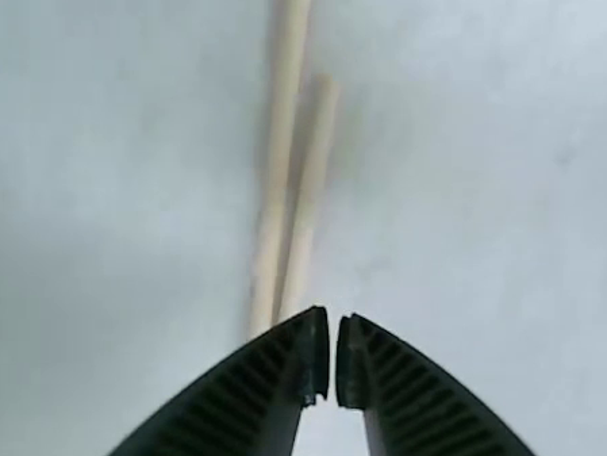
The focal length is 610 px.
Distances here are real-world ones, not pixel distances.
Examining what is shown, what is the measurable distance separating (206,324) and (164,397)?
2.3 centimetres

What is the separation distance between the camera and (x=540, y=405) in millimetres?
165

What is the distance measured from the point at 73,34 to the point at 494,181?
4.28 inches

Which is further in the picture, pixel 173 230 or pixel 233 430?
pixel 173 230

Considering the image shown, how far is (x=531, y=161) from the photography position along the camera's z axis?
155 mm

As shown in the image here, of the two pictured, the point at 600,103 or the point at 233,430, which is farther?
the point at 600,103

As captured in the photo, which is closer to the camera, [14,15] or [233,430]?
[233,430]

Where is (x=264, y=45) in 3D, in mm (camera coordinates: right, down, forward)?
(-9, -44, 152)

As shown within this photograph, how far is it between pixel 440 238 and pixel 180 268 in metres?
0.068

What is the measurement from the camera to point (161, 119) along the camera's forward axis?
0.510 ft

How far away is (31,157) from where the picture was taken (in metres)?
0.157

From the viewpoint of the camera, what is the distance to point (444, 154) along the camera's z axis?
0.509 ft

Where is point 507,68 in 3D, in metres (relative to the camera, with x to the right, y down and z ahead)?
(0.052, -0.040, 0.152)

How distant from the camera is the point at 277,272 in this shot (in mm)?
162

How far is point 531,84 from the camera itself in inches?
5.99

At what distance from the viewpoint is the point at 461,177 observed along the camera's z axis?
0.512 feet

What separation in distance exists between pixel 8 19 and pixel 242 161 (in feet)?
0.204

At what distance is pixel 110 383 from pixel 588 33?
0.153m

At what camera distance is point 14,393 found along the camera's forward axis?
167mm

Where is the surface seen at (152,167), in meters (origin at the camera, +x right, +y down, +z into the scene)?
(-0.037, -0.015, 0.157)

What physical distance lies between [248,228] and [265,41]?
4.6cm
